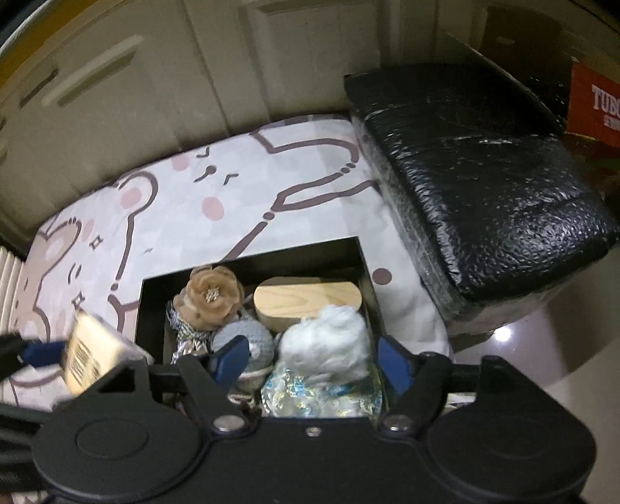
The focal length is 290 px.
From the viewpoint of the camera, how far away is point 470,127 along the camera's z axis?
0.24m

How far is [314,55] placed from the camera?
320 millimetres

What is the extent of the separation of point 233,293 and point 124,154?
377 millimetres

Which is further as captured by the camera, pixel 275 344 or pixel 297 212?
pixel 297 212

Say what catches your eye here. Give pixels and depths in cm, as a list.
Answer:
- black padded bench [484, 194]: 21.3 cm
- tan fabric flower [211, 297]: 22.4 cm
- black box [254, 258]: 24.0 cm
- bear-print mat [233, 194]: 36.2 cm
- white yarn ball [324, 345]: 19.9 cm
- wooden oval block [308, 306]: 24.0 cm

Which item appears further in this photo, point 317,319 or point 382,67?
point 382,67

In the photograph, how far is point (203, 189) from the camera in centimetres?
37.5

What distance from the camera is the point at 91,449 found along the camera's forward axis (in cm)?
4.0

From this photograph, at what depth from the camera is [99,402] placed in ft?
0.18

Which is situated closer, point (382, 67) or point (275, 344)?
point (275, 344)

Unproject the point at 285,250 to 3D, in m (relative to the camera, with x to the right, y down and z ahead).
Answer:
(-0.014, -0.022, 0.238)

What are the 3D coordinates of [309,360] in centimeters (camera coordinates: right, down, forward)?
(0.4, 5.9, 20.0)

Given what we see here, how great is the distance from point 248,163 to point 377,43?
0.27m

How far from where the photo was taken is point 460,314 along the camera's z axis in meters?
0.23

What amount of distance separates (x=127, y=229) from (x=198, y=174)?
136mm

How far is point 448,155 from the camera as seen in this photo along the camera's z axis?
0.24m

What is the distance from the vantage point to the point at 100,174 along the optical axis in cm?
41.4

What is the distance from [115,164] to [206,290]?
1.253ft
